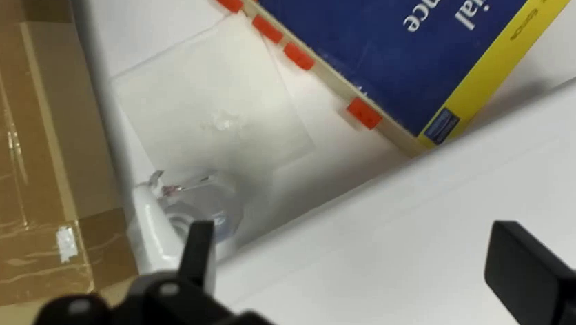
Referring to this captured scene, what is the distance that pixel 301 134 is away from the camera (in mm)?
417

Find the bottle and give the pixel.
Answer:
[161, 229]

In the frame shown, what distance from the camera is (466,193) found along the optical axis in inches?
11.97

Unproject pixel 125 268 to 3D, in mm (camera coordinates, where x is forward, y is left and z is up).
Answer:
(368, 122, -79)

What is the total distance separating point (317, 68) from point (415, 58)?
71mm

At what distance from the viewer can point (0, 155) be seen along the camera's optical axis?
0.336 metres

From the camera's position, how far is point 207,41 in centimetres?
40.5

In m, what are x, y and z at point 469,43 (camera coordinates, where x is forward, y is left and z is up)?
(0.383, -0.132, 0.086)

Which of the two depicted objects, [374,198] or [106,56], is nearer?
[374,198]

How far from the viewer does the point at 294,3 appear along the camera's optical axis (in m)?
0.370

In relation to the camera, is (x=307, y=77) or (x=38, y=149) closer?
(x=38, y=149)

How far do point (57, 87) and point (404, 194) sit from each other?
0.795 feet

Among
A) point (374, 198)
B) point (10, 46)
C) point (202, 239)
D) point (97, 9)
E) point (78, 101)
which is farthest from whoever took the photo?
point (97, 9)

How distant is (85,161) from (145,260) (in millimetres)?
100

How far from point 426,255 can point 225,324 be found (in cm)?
23.2

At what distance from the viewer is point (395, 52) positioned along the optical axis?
1.241ft

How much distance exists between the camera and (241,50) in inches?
16.07

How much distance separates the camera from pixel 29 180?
0.337 metres
